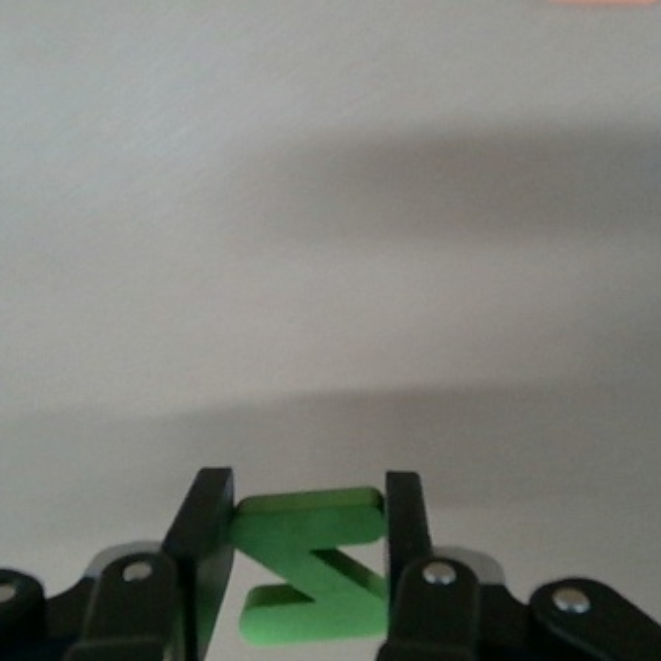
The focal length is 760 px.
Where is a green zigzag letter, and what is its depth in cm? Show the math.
Location: (333, 599)
Endpoints: (305, 492), (317, 639)
Apparent span = √((317 - 305)² + (639 - 492)²) = 147 px
True span ≈ 3.1 cm
Distance from the camera = focal length · true span / apparent span = 760 · 3.1 / 147 = 16.0 cm
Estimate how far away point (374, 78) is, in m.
0.20
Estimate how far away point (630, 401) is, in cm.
21.1
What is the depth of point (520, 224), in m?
0.21
